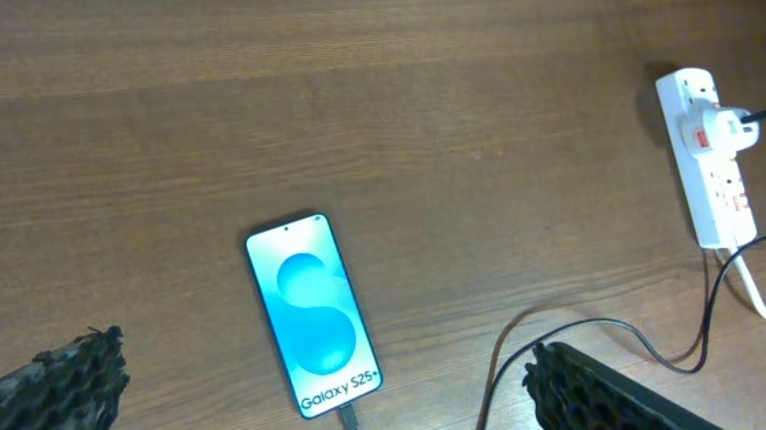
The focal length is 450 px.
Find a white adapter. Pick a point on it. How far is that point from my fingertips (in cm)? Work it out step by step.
Where the fingertips would meet: at (330, 362), depth ≈ 9.5 cm
White adapter: at (710, 134), depth ≈ 46.4 cm
Ahead = object depth - fingertip depth = 46.4 - 9.5 = 36.9 cm
Right of the fingertips ≈ 39.7 cm
Down from the fingertips ≈ -10.8 cm
Straight-line distance = √(ahead² + right² + down²) = √(36.9² + 39.7² + (-10.8)²) = 55.3 cm
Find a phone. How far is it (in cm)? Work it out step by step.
Position in the image: (304, 288)
Edges: (282, 224), (344, 403)
Span in the image = √((344 - 282)² + (403 - 224)²) = 189 px
True span ≈ 15.7 cm
Distance from the camera = focal length · true span / span in the image = 450 · 15.7 / 189 = 37.4 cm
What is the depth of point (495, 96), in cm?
46.5
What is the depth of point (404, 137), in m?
0.430
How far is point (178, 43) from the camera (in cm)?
38.8
